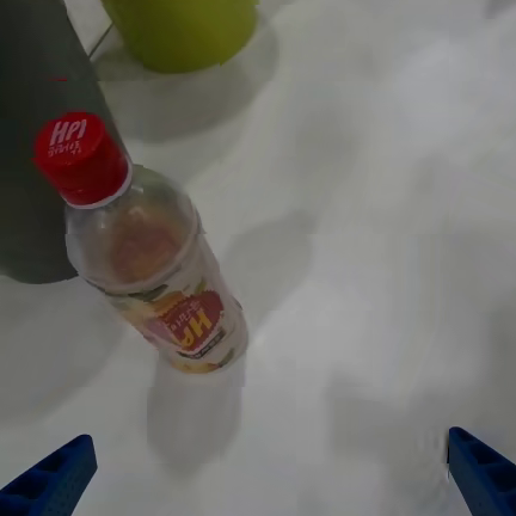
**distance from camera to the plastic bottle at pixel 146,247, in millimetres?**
approx. 218 millimetres

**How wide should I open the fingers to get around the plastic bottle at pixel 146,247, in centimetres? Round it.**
approx. 6 centimetres

